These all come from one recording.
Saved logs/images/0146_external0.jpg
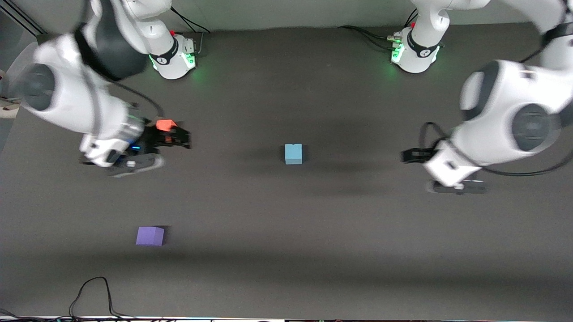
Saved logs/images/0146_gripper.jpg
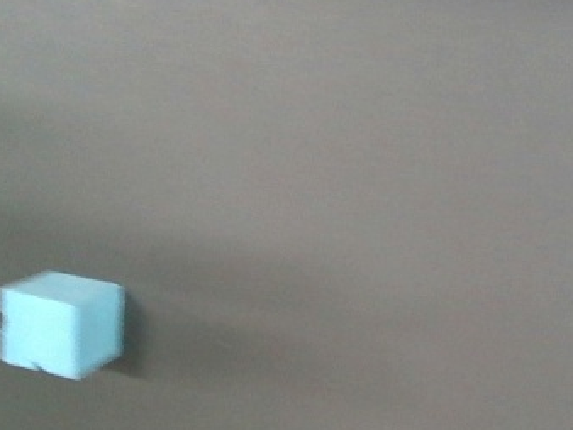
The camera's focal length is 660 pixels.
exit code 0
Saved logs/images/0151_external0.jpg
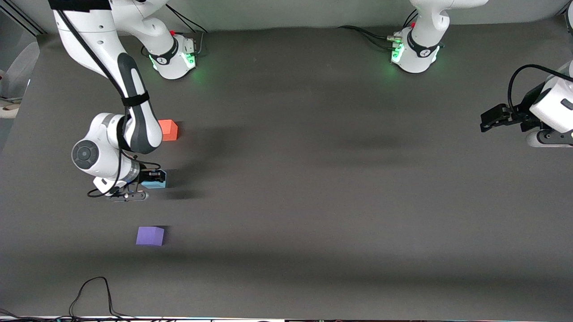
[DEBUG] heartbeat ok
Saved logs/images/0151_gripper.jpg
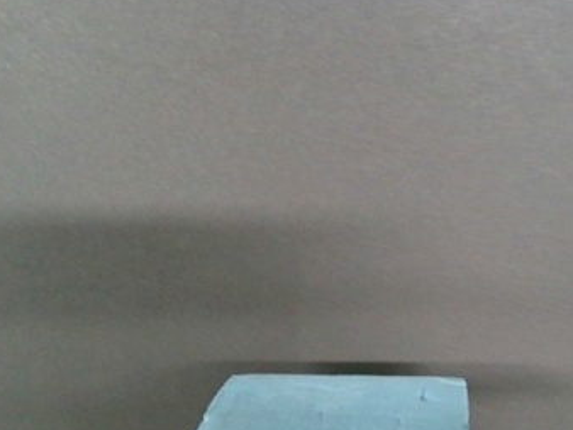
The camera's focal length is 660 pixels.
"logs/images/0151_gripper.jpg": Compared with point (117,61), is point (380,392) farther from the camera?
no
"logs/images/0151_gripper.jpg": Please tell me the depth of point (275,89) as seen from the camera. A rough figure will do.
about 189 mm
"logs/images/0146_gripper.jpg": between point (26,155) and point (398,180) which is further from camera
point (26,155)
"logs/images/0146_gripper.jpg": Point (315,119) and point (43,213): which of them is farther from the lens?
point (43,213)
